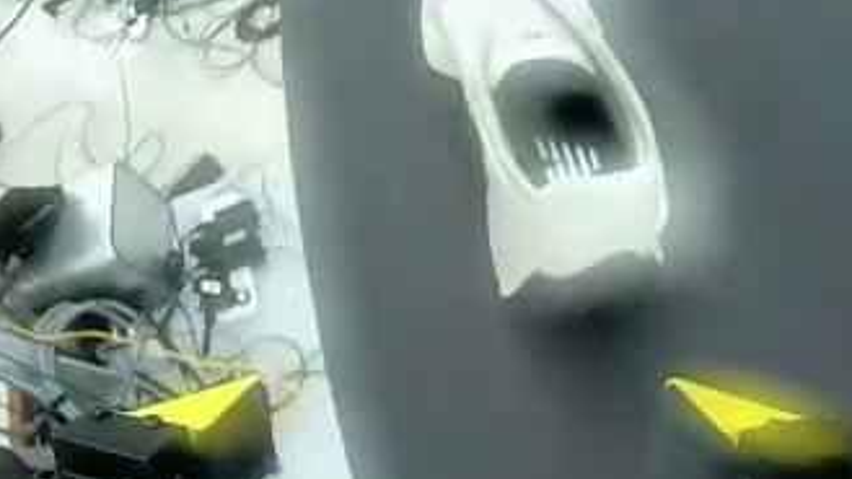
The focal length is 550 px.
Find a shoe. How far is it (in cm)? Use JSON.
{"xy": [560, 120], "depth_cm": 27.3}
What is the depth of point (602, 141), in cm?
26.7
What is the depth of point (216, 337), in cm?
95.1
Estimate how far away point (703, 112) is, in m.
0.34
